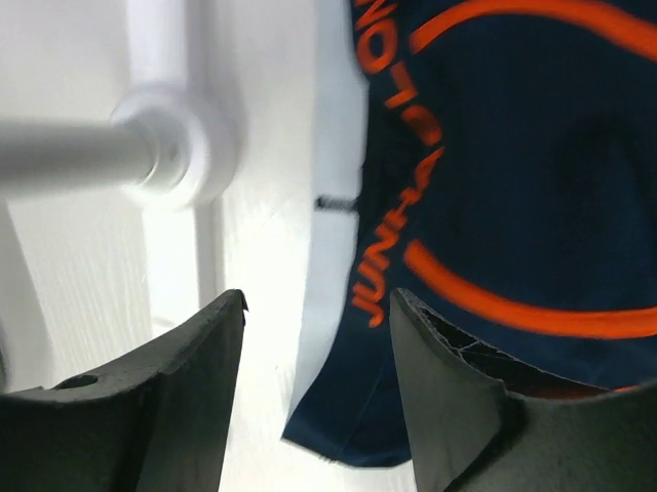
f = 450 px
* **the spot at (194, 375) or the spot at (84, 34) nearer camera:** the spot at (194, 375)
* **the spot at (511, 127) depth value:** 18.0 cm
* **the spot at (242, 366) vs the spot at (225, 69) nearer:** the spot at (225, 69)
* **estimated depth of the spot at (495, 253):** 19.0 cm
